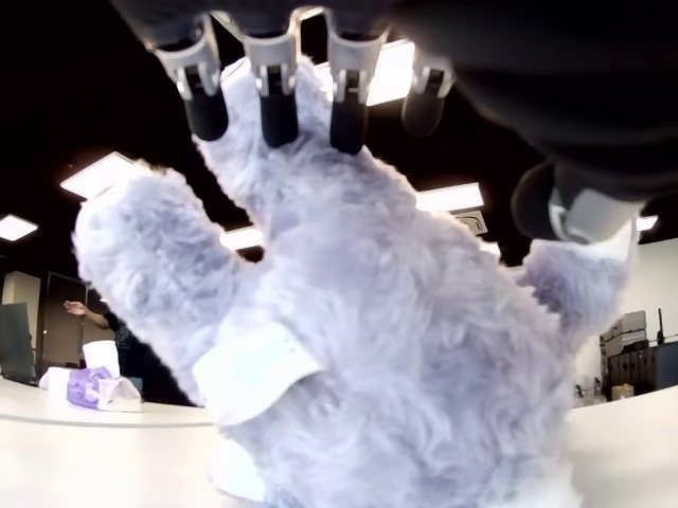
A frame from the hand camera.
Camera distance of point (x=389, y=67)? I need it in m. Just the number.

2.475

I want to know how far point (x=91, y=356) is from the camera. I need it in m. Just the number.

0.610

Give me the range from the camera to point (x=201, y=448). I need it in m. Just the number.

0.301

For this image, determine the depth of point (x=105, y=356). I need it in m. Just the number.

0.608

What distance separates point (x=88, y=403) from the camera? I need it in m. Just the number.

0.528

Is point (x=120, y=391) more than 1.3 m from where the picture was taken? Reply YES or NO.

NO

